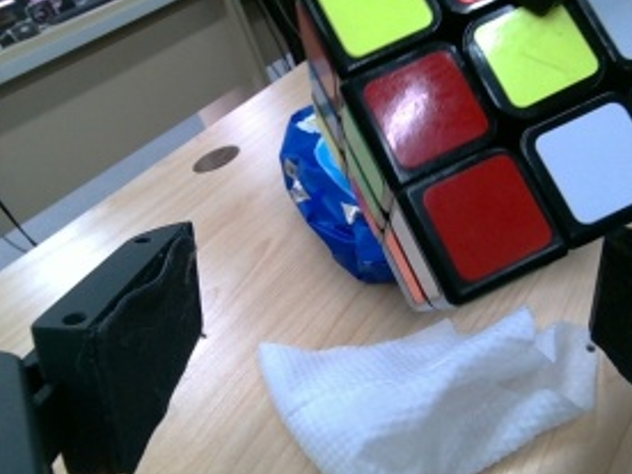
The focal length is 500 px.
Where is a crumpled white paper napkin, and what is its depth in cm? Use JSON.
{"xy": [422, 399], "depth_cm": 17.2}
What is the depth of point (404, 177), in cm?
8.0
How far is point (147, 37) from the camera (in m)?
1.589
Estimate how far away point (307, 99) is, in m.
0.537
